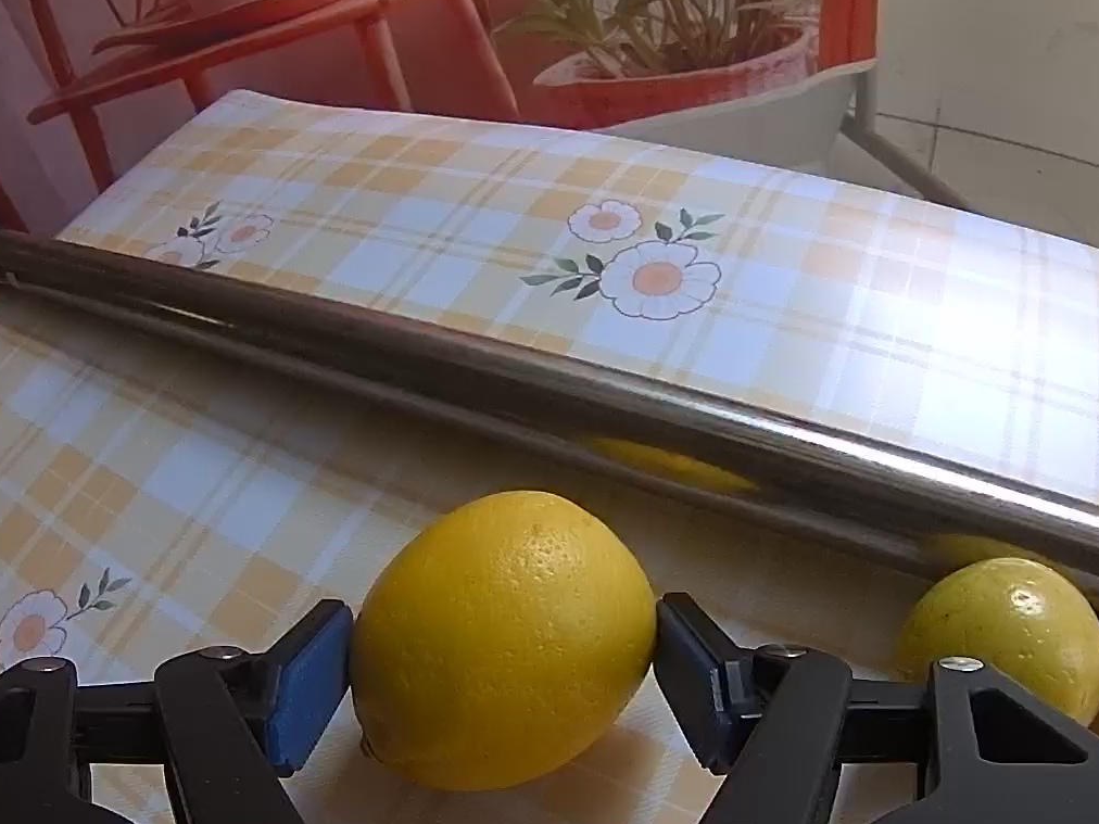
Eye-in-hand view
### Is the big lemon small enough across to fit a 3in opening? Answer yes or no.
yes

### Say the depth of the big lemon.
4.7in

